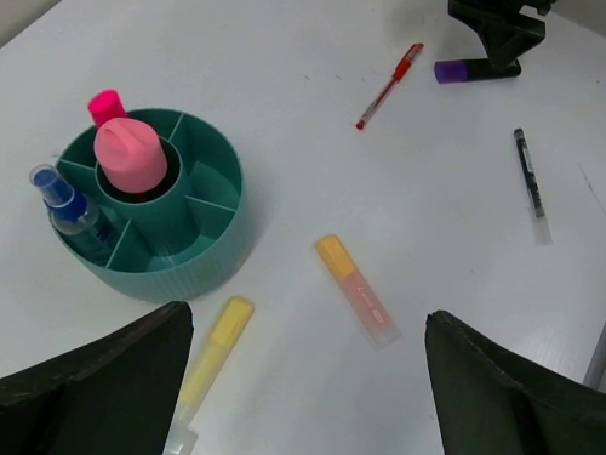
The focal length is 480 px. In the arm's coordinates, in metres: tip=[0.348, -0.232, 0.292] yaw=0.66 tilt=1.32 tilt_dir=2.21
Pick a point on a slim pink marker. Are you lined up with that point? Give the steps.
Slim pink marker: pixel (375, 317)
Where the gripper would land, going straight down: (291, 421)
Gap right in the picture ≈ 0.071 m
Gap up in the picture ≈ 0.090 m
Picture right, in the arm's axes = (cos(yaw), sin(yaw)) = (cos(0.66), sin(0.66)) = (0.790, 0.613)
Picture up, in the arm's axes = (-sin(yaw), cos(yaw)) = (-0.613, 0.790)
Move = gap right · picture right + gap up · picture up = 0.071 · (0.790, 0.613) + 0.090 · (-0.613, 0.790) = (0.001, 0.115) m
Goal = tip + move = (0.348, -0.232) + (0.001, 0.115) = (0.349, -0.117) m
Length of the move = √(0.001² + 0.115²) = 0.115 m
Lined up (within 0.02 m)? 0.115 ≥ 0.02, so no
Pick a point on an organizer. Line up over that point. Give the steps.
Organizer: pixel (183, 242)
Where the gripper would land, going straight down: (291, 421)
Gap right in the picture ≈ -0.101 m
Gap up in the picture ≈ 0.140 m
Picture right, in the arm's axes = (cos(yaw), sin(yaw)) = (cos(0.66), sin(0.66)) = (0.790, 0.613)
Picture up, in the arm's axes = (-sin(yaw), cos(yaw)) = (-0.613, 0.790)
Move = gap right · picture right + gap up · picture up = -0.101 · (0.790, 0.613) + 0.140 · (-0.613, 0.790) = (-0.166, 0.049) m
Goal = tip + move = (0.348, -0.232) + (-0.166, 0.049) = (0.182, -0.183) m
Length of the move = √((-0.166)² + 0.049²) = 0.173 m
Lined up already (within 0.02 m)? 0.173 ≥ 0.02, so no
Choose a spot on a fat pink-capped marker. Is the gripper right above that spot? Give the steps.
Fat pink-capped marker: pixel (126, 144)
Where the gripper would land, going straight down: (291, 421)
Gap right in the picture ≈ -0.116 m
Gap up in the picture ≈ 0.148 m
Picture right, in the arm's axes = (cos(yaw), sin(yaw)) = (cos(0.66), sin(0.66)) = (0.790, 0.613)
Picture up, in the arm's axes = (-sin(yaw), cos(yaw)) = (-0.613, 0.790)
Move = gap right · picture right + gap up · picture up = -0.116 · (0.790, 0.613) + 0.148 · (-0.613, 0.790) = (-0.182, 0.046) m
Goal = tip + move = (0.348, -0.232) + (-0.182, 0.046) = (0.166, -0.186) m
Length of the move = √((-0.182)² + 0.046²) = 0.188 m
Lined up (within 0.02 m)? 0.188 ≥ 0.02, so no
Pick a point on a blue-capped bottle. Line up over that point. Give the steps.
Blue-capped bottle: pixel (78, 217)
Where the gripper would land, going straight down: (291, 421)
Gap right in the picture ≈ -0.156 m
Gap up in the picture ≈ 0.117 m
Picture right, in the arm's axes = (cos(yaw), sin(yaw)) = (cos(0.66), sin(0.66)) = (0.790, 0.613)
Picture up, in the arm's axes = (-sin(yaw), cos(yaw)) = (-0.613, 0.790)
Move = gap right · picture right + gap up · picture up = -0.156 · (0.790, 0.613) + 0.117 · (-0.613, 0.790) = (-0.195, -0.003) m
Goal = tip + move = (0.348, -0.232) + (-0.195, -0.003) = (0.153, -0.235) m
Length of the move = √((-0.195)² + (-0.003)²) = 0.195 m
Lined up already (within 0.02 m)? 0.195 ≥ 0.02, so no
